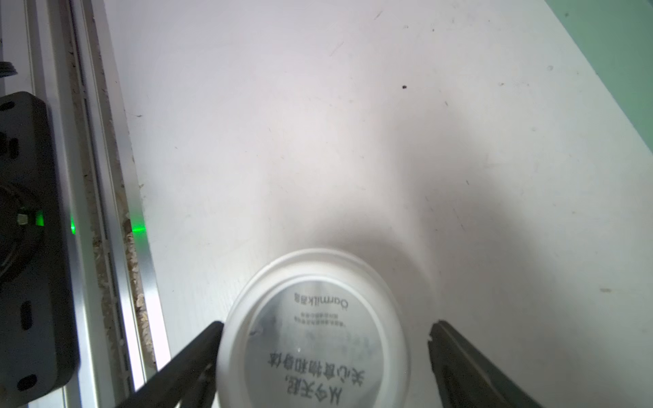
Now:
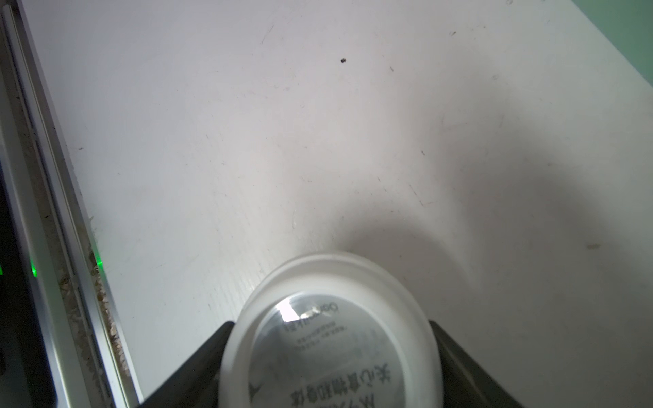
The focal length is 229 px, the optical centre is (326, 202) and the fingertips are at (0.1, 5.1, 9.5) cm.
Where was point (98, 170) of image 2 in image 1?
[152, 140]
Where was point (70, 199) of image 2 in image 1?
[112, 163]
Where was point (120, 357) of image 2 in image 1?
[143, 330]
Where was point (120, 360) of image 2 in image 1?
[142, 334]
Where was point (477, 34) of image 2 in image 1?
[521, 90]
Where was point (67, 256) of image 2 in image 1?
[101, 219]
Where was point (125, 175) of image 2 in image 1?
[181, 150]
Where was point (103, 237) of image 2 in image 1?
[151, 206]
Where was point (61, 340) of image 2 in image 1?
[88, 303]
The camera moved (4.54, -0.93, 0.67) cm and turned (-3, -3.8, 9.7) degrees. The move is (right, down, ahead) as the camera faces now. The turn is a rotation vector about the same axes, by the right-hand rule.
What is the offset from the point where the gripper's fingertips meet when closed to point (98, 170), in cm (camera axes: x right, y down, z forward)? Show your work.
Same point in image 1: (152, 140)
Lens distortion: small
Corrected for the turn = (152, 140) rotated by (3, 3.8, -9.7) degrees = (164, 158)
Disparity in x = 164 - 98 = 66 px
Pixels from centre = 164 - 326 = -162 px
Depth = (focal length * move right - pixels from centre * move ahead) / disparity = (229 * 4.54 - (-162) * 0.67) / 66 = (1039.66 - (-108.54)) / 66 = 1148.2 / 66 = 17.4 cm
Right of the camera ~ -17.4 cm
Down from the camera ~ -2.3 cm
From the fingertips = (right, down, depth) - fingertips = (-17.4, -2.3, 17.4) - (0.1, 5.1, 9.5) = (-17.5, -7.4, 7.9) cm
Between the fingers? no
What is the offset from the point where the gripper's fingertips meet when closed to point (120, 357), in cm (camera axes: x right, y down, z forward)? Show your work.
Same point in image 1: (143, 330)
Lens distortion: small
Corrected for the turn = (143, 330) rotated by (3, 3.8, -9.7) degrees = (192, 335)
Disparity in x = 192 - 120 = 72 px
Pixels from centre = 192 - 326 = -134 px
Depth = (focal length * move right - pixels from centre * move ahead) / disparity = (229 * 4.54 - (-134) * 0.67) / 72 = (1039.66 - (-89.78)) / 72 = 1129.44 / 72 = 15.7 cm
Right of the camera ~ -14.2 cm
Down from the camera ~ 9.9 cm
From the fingertips = (right, down, depth) - fingertips = (-14.2, 9.9, 15.7) - (0.1, 5.1, 9.5) = (-14.3, 4.8, 6.2) cm
Between the fingers? no
